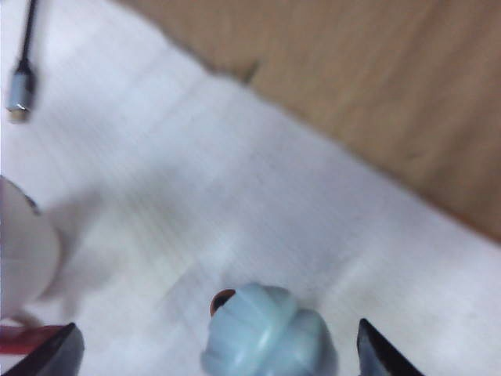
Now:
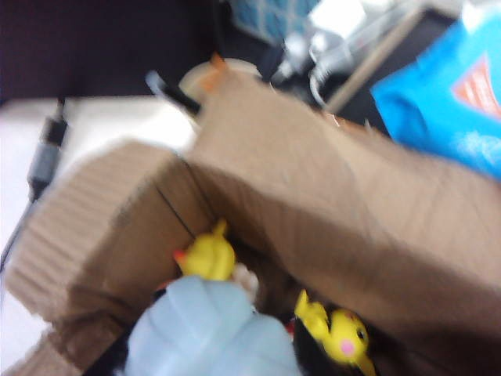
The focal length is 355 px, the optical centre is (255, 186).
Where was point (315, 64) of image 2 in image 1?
out of view
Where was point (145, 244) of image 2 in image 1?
out of view
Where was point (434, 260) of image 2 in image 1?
out of view
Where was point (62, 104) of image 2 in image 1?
out of view
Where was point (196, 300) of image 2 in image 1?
moved
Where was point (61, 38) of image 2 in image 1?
out of view
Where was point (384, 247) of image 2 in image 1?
out of view
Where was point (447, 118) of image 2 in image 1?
out of view
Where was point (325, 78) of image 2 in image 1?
out of view
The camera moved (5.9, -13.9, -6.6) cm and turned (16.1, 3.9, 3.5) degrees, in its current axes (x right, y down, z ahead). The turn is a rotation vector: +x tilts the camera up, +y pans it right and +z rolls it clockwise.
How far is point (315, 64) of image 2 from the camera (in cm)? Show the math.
Match in image 1: out of view, so can't triangulate
Depth ~ 35.0 cm
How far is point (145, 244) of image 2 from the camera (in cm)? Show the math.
Match in image 1: out of view, so can't triangulate
Depth ~ 20.0 cm
